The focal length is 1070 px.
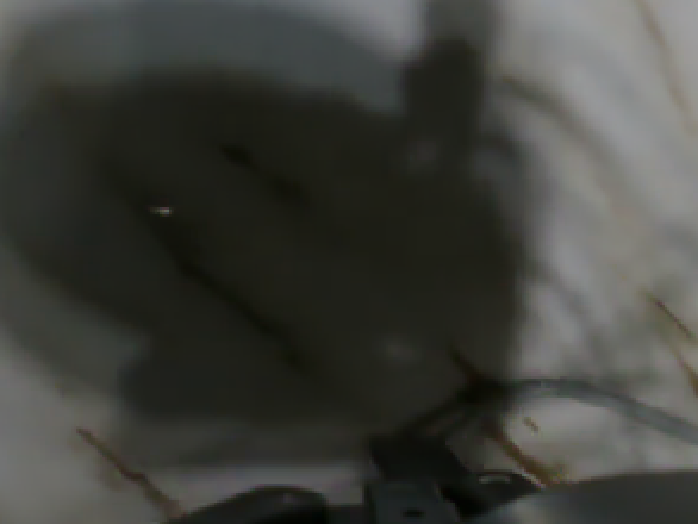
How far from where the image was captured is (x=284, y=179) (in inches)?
16.40

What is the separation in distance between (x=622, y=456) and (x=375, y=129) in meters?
0.182

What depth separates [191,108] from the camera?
0.402m

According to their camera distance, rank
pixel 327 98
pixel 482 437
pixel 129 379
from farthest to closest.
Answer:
1. pixel 482 437
2. pixel 129 379
3. pixel 327 98

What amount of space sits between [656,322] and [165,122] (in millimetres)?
216

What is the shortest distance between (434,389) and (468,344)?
0.079ft

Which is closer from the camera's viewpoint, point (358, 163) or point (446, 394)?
point (358, 163)

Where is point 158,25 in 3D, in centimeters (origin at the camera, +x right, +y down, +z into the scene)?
(-7.0, -8.7, 38.9)

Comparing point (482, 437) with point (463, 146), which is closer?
point (463, 146)

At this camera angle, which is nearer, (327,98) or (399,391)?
(327,98)

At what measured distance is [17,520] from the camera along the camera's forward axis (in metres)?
0.453

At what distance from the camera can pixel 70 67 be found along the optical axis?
39.0 centimetres

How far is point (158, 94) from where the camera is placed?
398 mm

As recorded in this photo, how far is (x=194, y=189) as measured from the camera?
413mm

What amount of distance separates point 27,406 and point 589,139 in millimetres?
249

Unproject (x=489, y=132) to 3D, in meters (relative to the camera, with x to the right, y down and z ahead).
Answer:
(0.054, -0.050, 0.421)

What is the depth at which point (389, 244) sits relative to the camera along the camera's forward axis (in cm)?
43.1

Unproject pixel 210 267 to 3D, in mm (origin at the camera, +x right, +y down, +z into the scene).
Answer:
(-55, 2, 425)

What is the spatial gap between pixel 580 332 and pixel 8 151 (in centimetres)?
24.1

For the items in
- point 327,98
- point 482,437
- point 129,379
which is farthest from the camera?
point 482,437

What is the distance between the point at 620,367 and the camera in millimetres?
463

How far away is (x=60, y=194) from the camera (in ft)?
1.332
